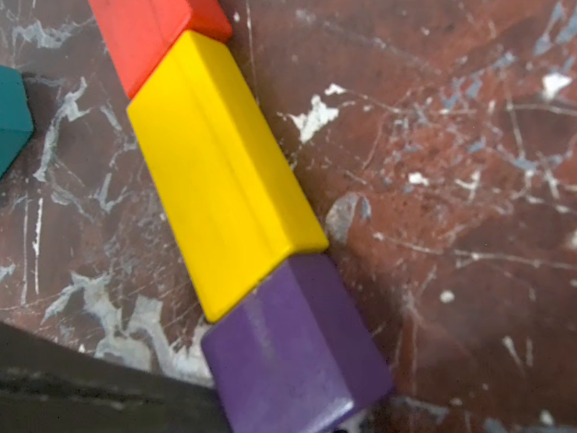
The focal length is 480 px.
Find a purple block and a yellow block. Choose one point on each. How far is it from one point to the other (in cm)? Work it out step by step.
Purple block: at (294, 360), depth ~ 9.1 cm
Yellow block: at (233, 198), depth ~ 10.4 cm
Offset in the image plane ~ 3.2 cm
Depth offset = 10.4 - 9.1 = 1.3 cm
Total distance = sqrt(offset in the image plane**2 + depth offset**2) = sqrt(3.2**2 + 1.3**2) = 3.5 cm
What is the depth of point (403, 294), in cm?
9.7
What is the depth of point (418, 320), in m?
0.095
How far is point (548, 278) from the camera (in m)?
0.083
